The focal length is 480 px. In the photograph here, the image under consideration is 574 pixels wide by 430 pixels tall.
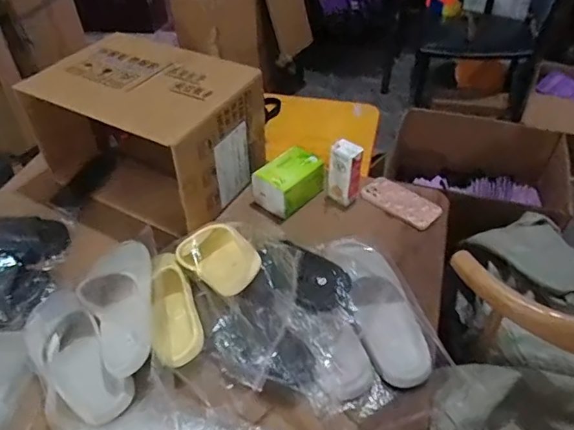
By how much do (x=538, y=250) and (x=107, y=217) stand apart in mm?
869

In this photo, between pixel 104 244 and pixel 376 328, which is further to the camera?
pixel 104 244

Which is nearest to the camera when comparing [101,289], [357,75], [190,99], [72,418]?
[72,418]

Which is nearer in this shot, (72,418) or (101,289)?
(72,418)

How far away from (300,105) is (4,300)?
2.611 ft

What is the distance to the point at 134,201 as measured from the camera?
979 millimetres

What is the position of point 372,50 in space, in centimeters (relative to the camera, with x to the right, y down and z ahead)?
(38.8, -75.1, 220.7)

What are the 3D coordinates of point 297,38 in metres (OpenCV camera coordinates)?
(0.045, -0.744, 2.035)

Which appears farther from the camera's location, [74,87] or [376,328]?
[74,87]

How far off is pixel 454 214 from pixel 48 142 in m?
0.89

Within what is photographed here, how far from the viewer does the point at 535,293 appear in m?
0.90

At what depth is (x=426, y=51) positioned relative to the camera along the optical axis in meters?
2.11

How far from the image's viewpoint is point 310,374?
0.68m

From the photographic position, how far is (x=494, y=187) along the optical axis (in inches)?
55.07

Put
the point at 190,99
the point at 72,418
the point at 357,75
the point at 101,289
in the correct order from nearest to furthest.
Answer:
the point at 72,418 → the point at 101,289 → the point at 190,99 → the point at 357,75

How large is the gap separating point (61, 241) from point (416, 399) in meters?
0.69

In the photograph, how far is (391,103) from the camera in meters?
2.29

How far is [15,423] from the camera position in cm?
67.3

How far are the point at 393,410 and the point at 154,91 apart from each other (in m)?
0.66

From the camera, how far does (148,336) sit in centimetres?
71.7

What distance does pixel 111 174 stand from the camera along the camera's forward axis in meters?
1.04

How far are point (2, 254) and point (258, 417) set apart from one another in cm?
52.5

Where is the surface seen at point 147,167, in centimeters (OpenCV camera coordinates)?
(-29.9, -10.2, 103.7)
